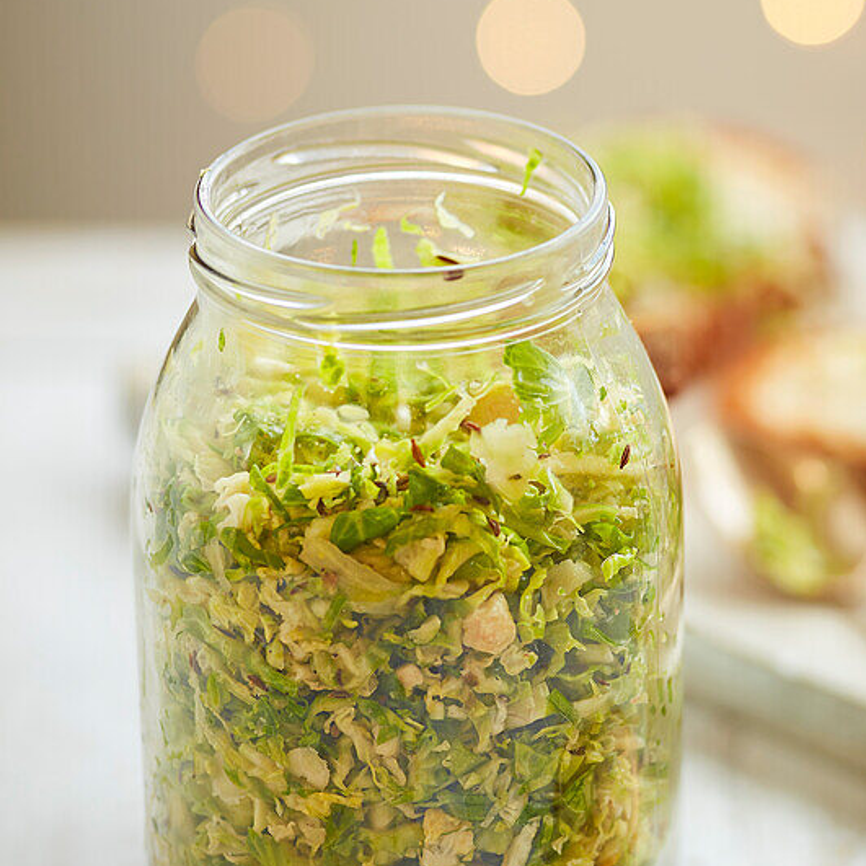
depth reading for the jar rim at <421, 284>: 461 mm
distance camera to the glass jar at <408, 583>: 456 mm
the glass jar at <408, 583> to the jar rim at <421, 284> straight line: 51 mm
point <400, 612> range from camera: 458 mm
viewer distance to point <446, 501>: 458 mm
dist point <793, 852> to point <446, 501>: 150 mm
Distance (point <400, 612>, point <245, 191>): 94 mm
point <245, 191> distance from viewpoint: 505 mm
